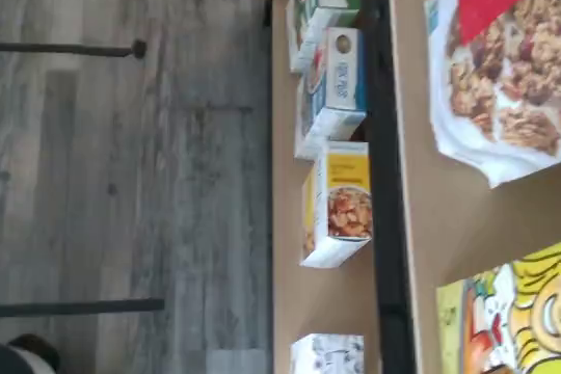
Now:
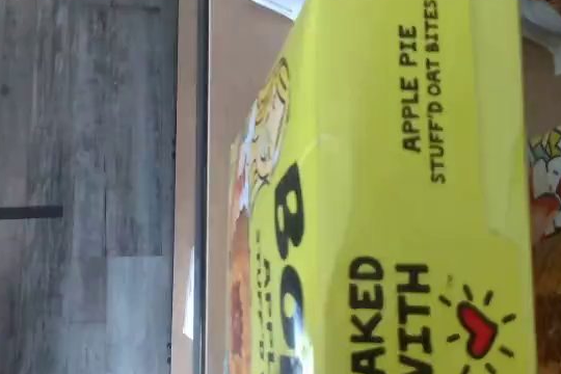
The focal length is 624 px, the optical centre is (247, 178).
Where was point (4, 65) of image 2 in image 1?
[111, 165]
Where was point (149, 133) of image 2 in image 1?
[244, 227]
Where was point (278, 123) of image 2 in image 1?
out of view
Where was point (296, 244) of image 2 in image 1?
out of view
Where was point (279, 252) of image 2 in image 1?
out of view
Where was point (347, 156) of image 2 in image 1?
out of view
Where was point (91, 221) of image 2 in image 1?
[191, 314]
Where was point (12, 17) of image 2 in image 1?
[119, 120]
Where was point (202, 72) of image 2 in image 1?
[390, 214]
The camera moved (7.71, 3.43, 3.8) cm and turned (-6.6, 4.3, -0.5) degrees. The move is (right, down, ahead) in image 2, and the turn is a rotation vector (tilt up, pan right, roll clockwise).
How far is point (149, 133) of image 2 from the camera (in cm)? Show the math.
In image 1: (244, 227)
Lens distortion: small
With the camera's turn undone = (244, 227) rotated by (6.6, -4.3, 0.5) degrees = (197, 155)
Disparity in x = 197 − 149 = 48 px
Pixels from centre = 197 − 247 = -50 px
Depth = (focal length × move right − pixels from centre × move ahead) / disparity = (624 × 7.71 − (-50) × 3.8) / 48 = (4811.04 − (-190)) / 48 = 5001.04 / 48 = 104.2 cm
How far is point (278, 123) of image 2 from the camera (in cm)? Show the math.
In image 1: out of view, so can't triangulate
Estimated depth ≈ 15.6 cm
